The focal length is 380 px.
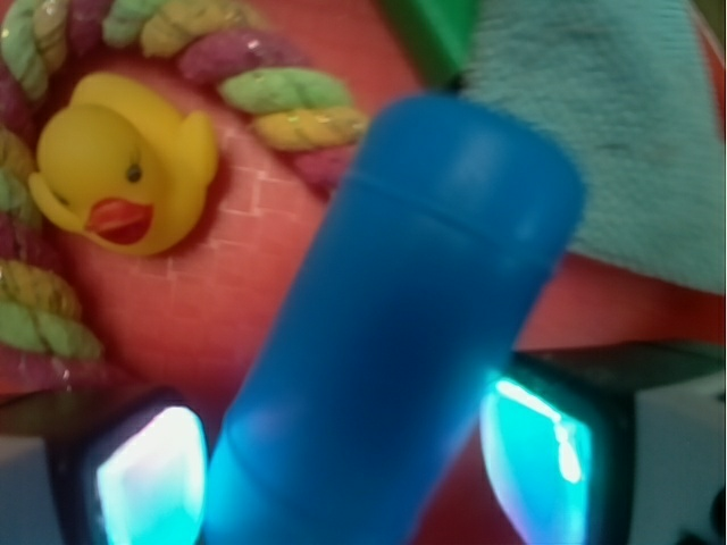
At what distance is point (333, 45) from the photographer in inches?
3.81

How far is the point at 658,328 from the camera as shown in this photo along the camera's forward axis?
0.102 m

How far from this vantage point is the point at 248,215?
9.7cm

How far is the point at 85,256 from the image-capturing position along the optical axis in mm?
94

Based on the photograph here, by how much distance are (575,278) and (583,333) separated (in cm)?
1.5

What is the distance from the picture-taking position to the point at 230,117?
0.096m

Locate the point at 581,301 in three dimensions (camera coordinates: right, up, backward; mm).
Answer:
(64, -6, -100)

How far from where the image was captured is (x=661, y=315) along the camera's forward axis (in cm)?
10.2

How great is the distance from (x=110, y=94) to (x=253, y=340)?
0.217 ft

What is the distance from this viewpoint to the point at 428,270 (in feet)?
0.202

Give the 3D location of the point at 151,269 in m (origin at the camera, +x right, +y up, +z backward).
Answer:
(-0.050, 0.002, -0.096)

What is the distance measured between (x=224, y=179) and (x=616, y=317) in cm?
11.3

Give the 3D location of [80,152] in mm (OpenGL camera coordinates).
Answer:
(-53, 25, -71)

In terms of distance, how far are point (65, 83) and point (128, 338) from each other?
71 mm

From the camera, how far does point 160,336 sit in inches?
3.78

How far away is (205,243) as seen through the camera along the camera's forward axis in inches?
3.79
